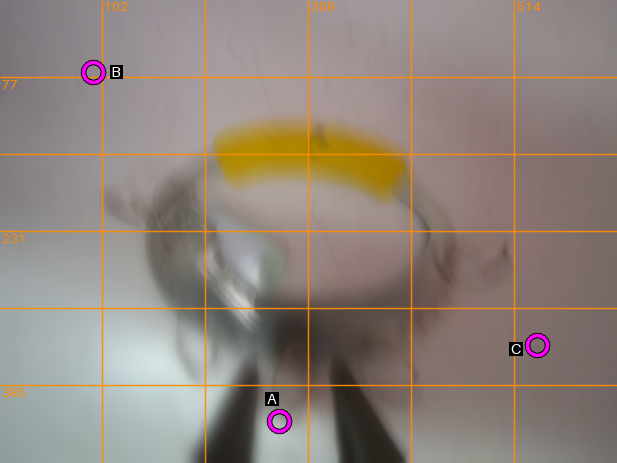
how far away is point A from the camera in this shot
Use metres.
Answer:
0.112
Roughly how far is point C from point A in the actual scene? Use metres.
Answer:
0.116
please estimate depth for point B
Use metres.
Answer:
0.111
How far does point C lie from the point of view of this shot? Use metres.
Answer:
0.118
